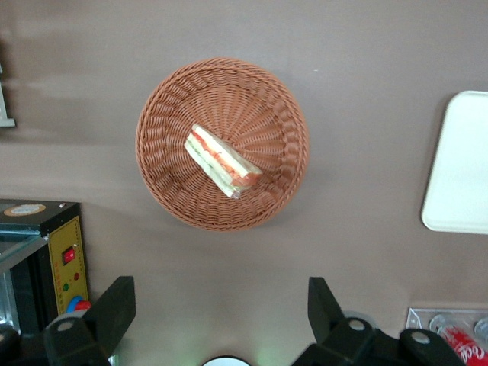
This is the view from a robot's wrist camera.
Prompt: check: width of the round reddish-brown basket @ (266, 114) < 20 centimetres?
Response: No.

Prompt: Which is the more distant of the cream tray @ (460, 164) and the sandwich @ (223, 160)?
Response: The cream tray.

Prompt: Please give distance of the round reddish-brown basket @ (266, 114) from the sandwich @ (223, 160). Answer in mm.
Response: 131 millimetres.

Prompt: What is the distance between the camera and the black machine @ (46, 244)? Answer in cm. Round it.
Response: 48 centimetres.

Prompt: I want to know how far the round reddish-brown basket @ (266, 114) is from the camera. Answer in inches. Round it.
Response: 21 inches.

